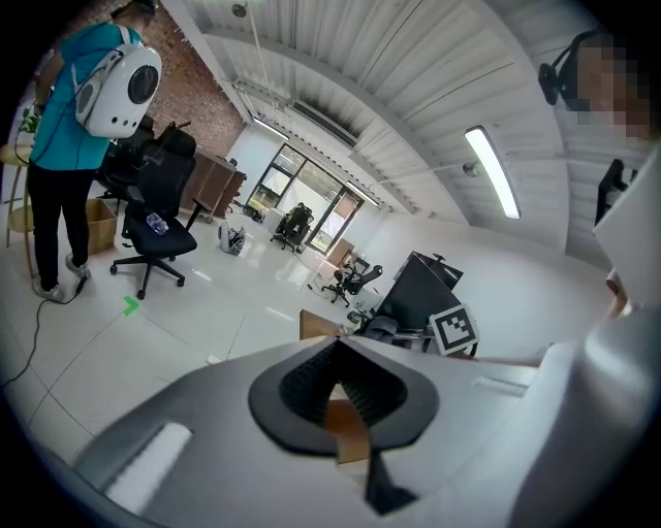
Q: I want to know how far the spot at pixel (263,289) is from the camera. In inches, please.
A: The estimated depth of the spot at pixel (263,289) from the camera is 74.9 in.
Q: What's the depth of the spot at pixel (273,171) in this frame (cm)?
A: Measured from the camera, the spot at pixel (273,171) is 471.9 cm away.
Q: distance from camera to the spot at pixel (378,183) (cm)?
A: The spot at pixel (378,183) has a depth from the camera of 354.7 cm.
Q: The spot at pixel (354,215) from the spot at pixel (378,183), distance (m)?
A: The distance separating the spot at pixel (354,215) and the spot at pixel (378,183) is roughly 1.990 m.
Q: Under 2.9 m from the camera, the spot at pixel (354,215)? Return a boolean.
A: False
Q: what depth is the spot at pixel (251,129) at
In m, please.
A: The spot at pixel (251,129) has a depth from the camera of 3.877 m.
